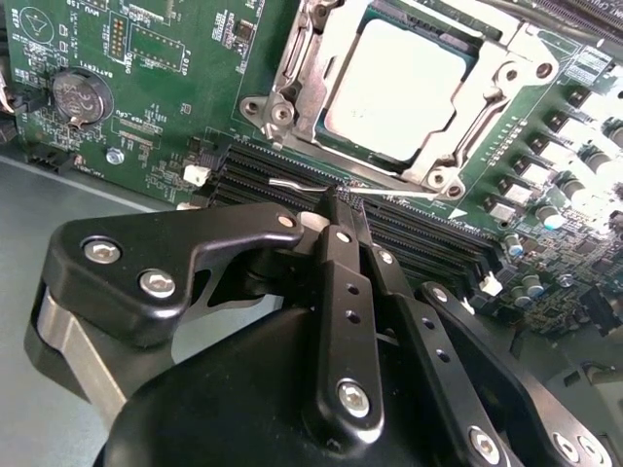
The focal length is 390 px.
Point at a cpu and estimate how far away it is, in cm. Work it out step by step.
Position in the image: (394, 88)
Edge pixels: (372, 150), (423, 37)
Size in the image = √((423 − 372)² + (150 − 37)²) = 124 px
Real size ≈ 4.3 cm
Depth = focal length × real size / size in the image = 390 × 4.3 / 124 = 13.5 cm
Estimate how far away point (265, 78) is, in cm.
14.8
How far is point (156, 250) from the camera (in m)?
0.082
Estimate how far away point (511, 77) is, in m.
0.136
